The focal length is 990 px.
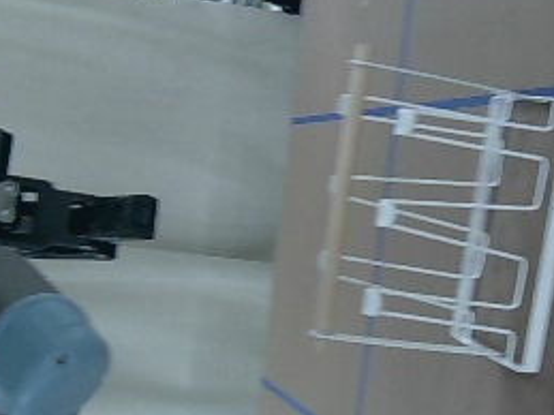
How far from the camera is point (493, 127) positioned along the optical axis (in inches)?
35.76

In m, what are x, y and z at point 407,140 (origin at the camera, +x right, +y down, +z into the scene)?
(0.146, -0.075, 1.109)

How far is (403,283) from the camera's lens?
107.1cm

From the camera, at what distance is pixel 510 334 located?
0.831 meters

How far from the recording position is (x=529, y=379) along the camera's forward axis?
2.644 feet

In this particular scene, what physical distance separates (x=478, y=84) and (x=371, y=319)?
0.323 meters

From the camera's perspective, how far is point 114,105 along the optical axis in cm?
202.2

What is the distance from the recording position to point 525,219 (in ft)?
2.769

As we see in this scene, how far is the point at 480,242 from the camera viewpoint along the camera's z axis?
2.963 feet

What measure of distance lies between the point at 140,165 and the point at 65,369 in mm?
1382

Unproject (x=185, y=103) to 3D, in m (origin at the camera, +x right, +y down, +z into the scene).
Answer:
(-0.181, -0.206, 2.052)

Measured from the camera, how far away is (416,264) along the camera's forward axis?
1.046 metres

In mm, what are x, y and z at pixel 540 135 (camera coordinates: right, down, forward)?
(226, -62, 839)

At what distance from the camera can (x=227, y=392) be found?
2.056 m

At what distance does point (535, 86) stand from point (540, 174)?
83 millimetres
